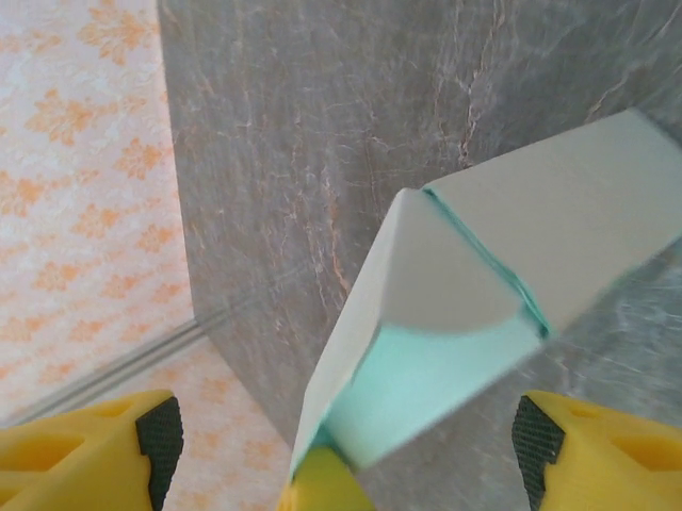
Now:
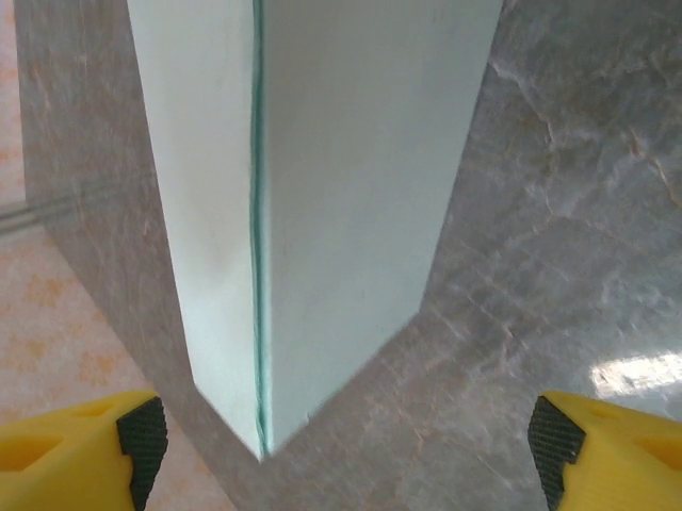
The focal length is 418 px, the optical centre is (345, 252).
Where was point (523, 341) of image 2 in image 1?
[578, 372]
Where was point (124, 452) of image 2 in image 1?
on the gripper
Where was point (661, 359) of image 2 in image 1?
out of view
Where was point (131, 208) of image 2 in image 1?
[265, 311]
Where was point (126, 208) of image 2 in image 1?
[262, 312]
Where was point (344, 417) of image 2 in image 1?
[462, 472]
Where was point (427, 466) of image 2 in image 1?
out of view
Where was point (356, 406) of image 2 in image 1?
[468, 458]
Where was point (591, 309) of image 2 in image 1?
[618, 334]
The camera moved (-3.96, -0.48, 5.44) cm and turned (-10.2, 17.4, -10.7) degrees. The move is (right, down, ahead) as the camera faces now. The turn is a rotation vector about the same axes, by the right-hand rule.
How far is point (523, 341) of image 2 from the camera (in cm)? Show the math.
Same point in image 1: (578, 372)
Lens distortion: small
With the camera's turn undone = (578, 372) rotated by (10.2, -17.4, 10.7) degrees = (411, 311)
Shift in x = 411 - 523 = -112 px
Pixels from centre = 411 - 345 = 66 px
Depth = (focal length * move right - pixels from centre * move ahead) / shift = (418 * (-3.96) - 66 * 5.44) / (-112) = (-1655.28 - 359.04) / (-112) = -2014.32 / (-112) = 18.0 cm
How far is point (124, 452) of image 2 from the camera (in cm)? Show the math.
Same point in image 1: it moves with the camera, so can't triangulate
Depth by eye: about 7.8 cm
